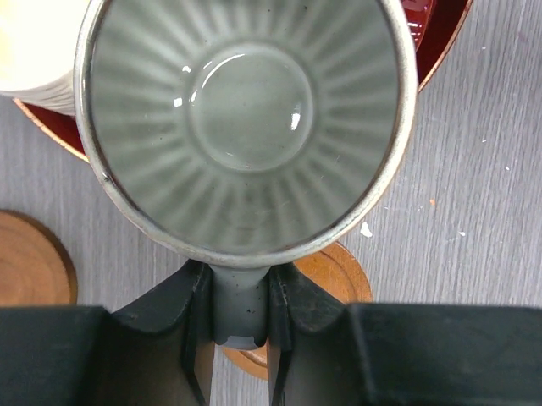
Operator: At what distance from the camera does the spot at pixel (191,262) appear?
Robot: About 11.4 cm from the camera.
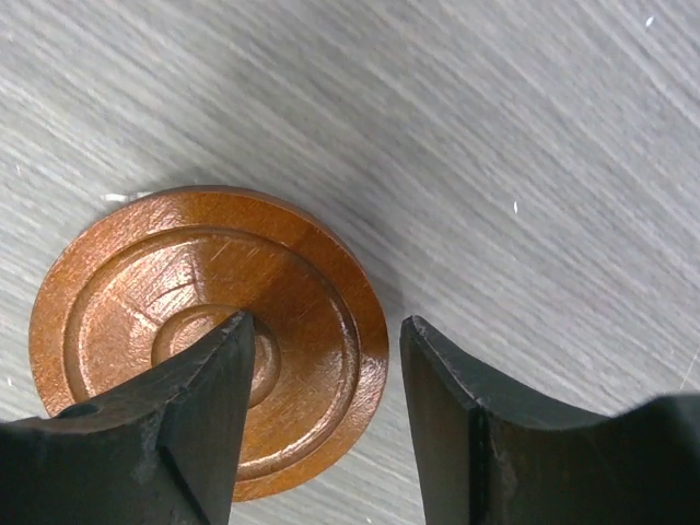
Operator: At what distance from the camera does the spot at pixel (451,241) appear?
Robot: About 15.2 cm from the camera.
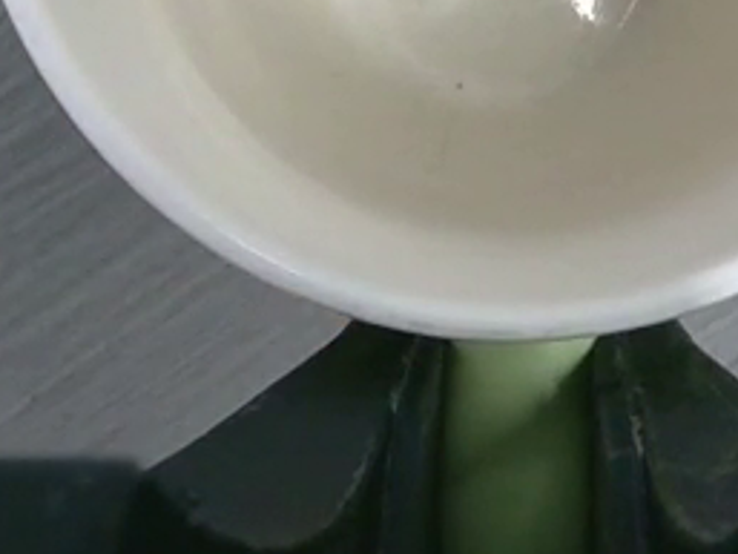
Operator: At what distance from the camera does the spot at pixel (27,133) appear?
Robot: About 28.8 cm from the camera.
